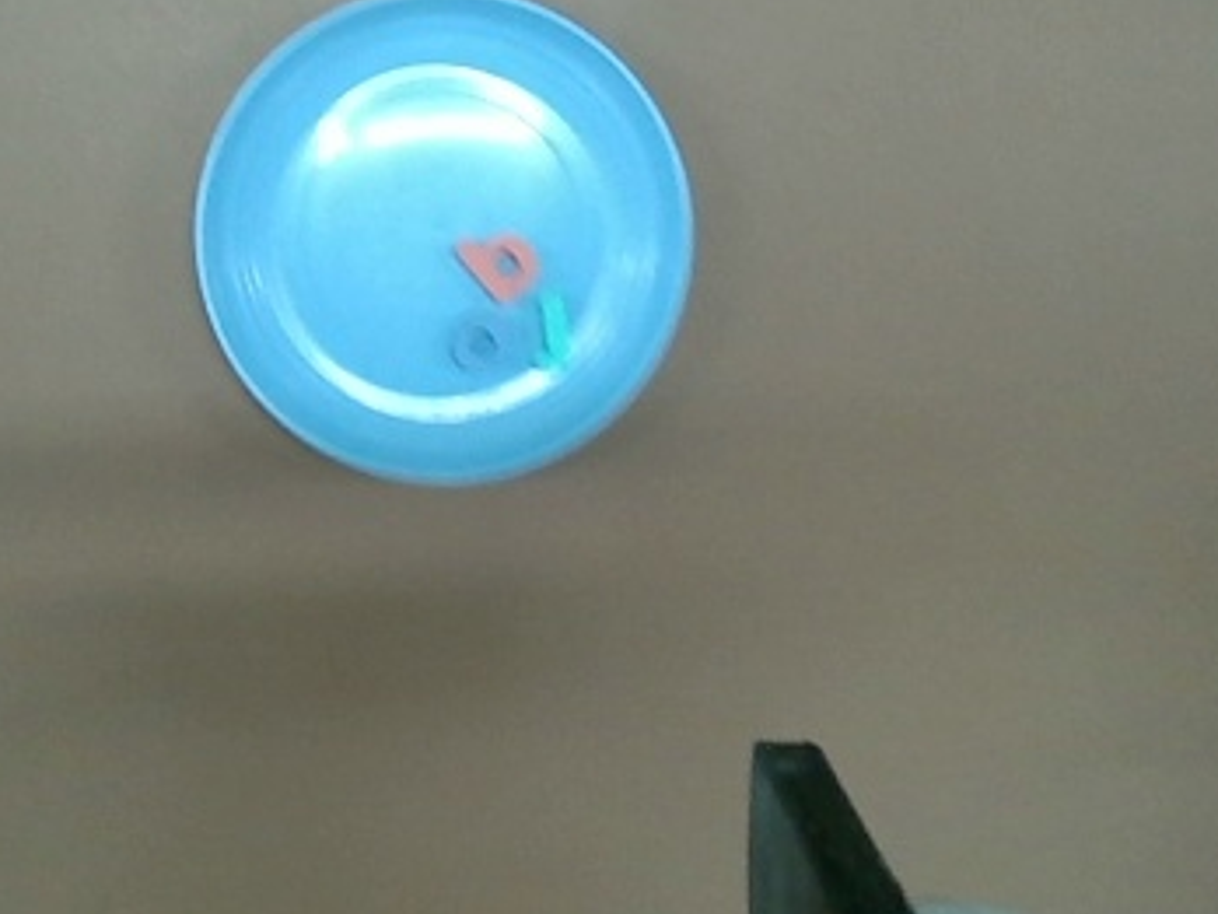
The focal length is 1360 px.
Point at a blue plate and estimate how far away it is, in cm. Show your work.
Location: (442, 194)
Edges: (197, 234), (691, 234)
Apparent size = 691 − 197 = 494 px
Actual size ≈ 19.9 cm
Distance from the camera = focal length × actual size / apparent size = 1360 × 19.9 / 494 = 54.8 cm
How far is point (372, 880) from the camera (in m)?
0.577
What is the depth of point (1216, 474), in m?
0.601
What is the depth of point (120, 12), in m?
0.549
